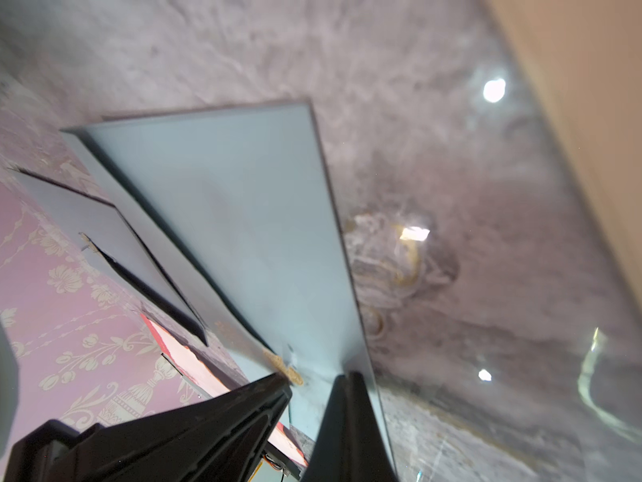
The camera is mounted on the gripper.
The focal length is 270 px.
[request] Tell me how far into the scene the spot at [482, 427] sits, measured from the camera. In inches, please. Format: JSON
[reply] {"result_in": 2.7}
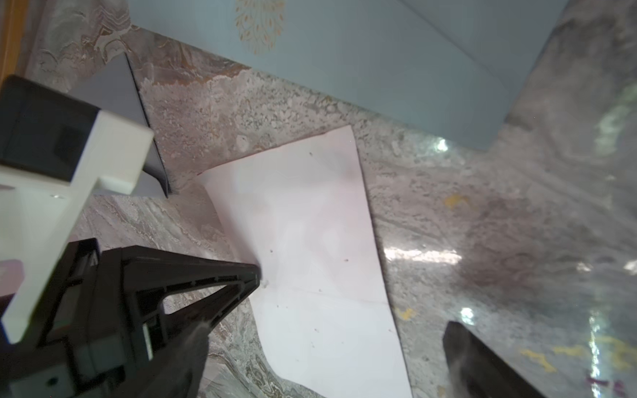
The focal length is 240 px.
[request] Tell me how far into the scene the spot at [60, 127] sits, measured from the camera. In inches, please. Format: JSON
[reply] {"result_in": 3.8}
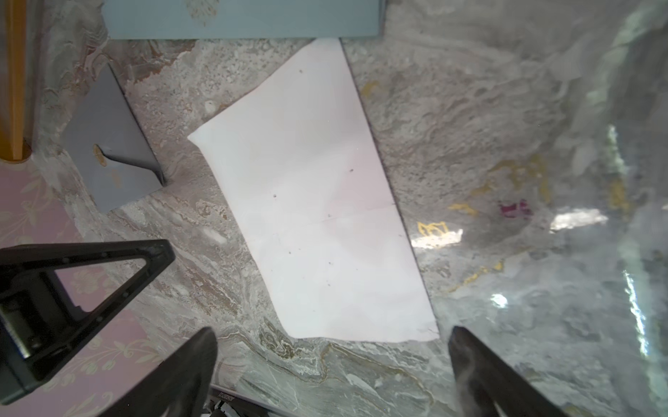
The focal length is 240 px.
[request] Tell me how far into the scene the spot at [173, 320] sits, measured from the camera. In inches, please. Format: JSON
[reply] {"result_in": 15.6}
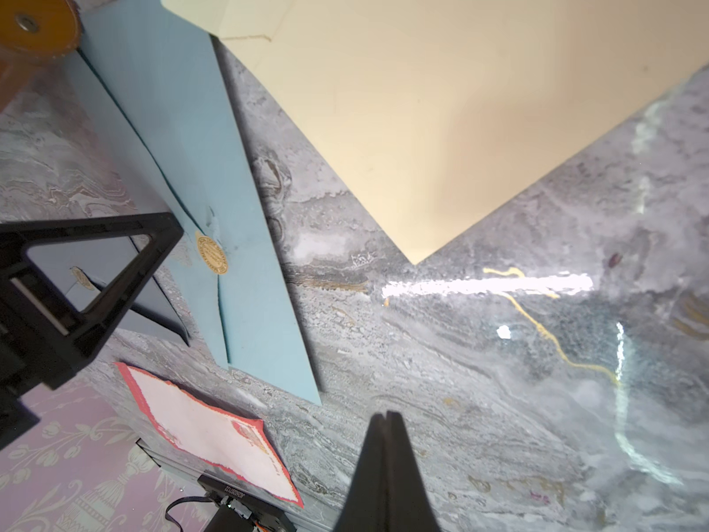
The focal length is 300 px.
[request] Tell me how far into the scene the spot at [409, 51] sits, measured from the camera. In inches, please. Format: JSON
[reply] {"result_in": 3.5}
